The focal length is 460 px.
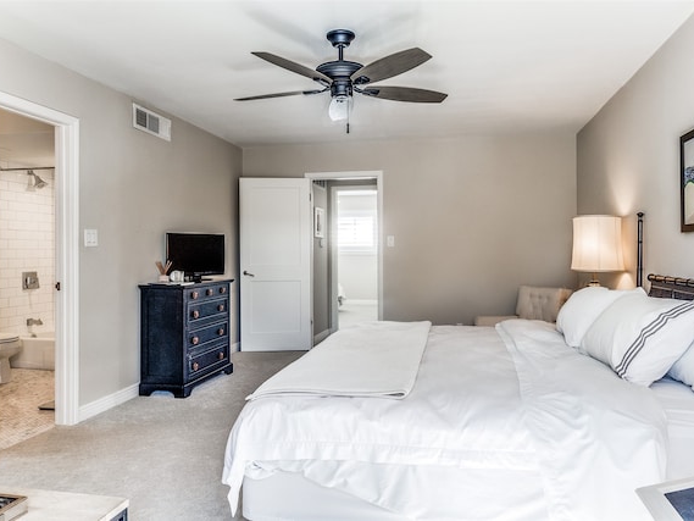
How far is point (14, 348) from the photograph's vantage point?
440cm

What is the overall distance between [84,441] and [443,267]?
376cm

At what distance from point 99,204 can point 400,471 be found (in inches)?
118

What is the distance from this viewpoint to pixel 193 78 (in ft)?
11.4

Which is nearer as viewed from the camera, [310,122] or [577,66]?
[577,66]

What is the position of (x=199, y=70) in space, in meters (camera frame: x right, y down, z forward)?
(-1.05, -1.35, 3.31)

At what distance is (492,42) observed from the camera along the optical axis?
2.81m

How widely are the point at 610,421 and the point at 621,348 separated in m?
0.47

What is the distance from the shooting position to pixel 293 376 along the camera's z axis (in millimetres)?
2082

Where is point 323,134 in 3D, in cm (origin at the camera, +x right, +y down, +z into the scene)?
(-25, -139, 512)

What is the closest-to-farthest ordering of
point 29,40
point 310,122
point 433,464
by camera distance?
1. point 433,464
2. point 29,40
3. point 310,122

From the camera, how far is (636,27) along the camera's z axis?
261 centimetres

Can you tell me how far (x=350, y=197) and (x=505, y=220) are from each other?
5.44 meters

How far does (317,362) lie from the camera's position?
7.48 feet

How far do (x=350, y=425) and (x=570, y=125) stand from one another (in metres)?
4.19

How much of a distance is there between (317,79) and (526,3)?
1183mm

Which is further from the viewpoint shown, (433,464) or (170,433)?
(170,433)

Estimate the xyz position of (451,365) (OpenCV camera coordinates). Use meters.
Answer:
(0.51, 0.51, 2.22)

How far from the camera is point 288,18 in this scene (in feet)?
8.36

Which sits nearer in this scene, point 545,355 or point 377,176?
point 545,355

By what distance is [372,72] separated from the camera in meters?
2.54

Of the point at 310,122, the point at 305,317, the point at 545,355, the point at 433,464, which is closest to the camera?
the point at 433,464

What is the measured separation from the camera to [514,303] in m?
5.13
